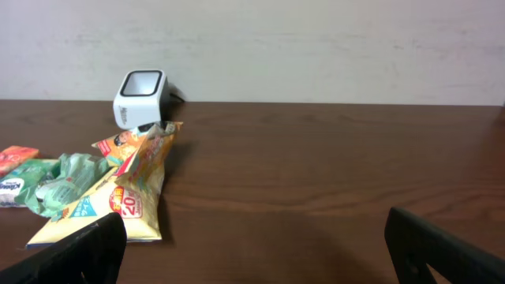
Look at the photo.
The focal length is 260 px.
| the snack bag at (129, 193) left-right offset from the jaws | left by 12.7 cm |
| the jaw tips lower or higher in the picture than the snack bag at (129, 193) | lower |
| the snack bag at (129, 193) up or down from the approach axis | down |
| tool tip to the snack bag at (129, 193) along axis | 14.7 cm |
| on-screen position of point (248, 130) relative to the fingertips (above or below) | above |
